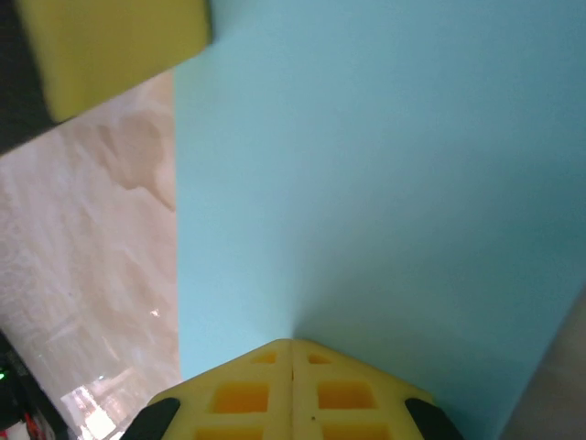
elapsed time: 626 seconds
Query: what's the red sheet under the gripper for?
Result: the sheet under the gripper is light blue, not red, and nothing shows what it's for.
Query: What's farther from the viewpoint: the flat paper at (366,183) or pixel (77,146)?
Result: pixel (77,146)
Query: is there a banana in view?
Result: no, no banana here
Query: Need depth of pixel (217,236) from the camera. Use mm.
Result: 99
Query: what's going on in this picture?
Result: a close-up from a gripper camera shows yellow gripper fingers over a flat coloured sheet, with a shiny marbled surface to the left and a blurry yellow and black object at the top left.
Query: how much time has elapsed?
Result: 626 seconds
